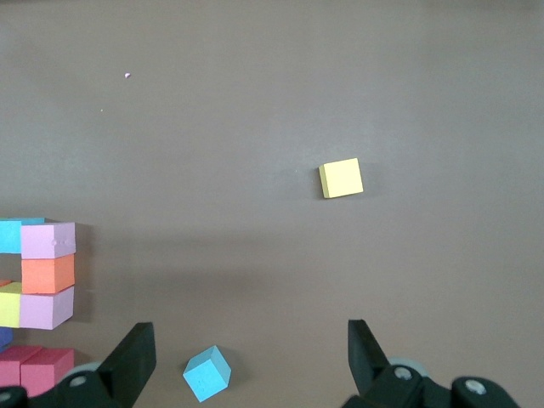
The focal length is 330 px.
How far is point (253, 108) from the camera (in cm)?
61.8
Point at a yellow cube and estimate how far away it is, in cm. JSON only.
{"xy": [341, 176], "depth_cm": 55.6}
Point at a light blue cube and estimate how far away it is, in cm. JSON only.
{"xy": [206, 374], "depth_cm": 58.6}
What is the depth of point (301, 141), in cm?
62.0
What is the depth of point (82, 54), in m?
0.62
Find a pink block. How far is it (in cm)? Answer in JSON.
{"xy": [52, 240], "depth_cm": 57.4}
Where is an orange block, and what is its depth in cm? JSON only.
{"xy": [44, 275], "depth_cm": 57.6}
